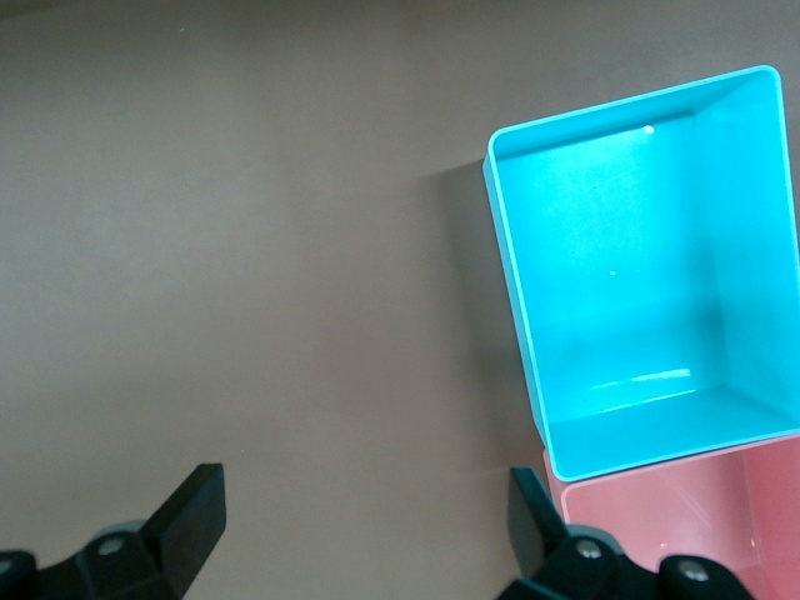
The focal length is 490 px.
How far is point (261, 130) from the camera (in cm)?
49.6
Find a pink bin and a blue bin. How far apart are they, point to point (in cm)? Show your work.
Pink bin: at (723, 505), depth: about 55.1 cm
Blue bin: at (643, 209), depth: about 50.4 cm
Difference in the image plane: about 35.2 cm
Depth difference = 55.1 - 50.4 = 4.7 cm
Straight-line distance = sqrt(difference in the image plane^2 + depth difference^2) = sqrt(35.2^2 + 4.7^2) = 35.5 cm
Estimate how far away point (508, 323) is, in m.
0.52
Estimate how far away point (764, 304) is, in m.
0.45
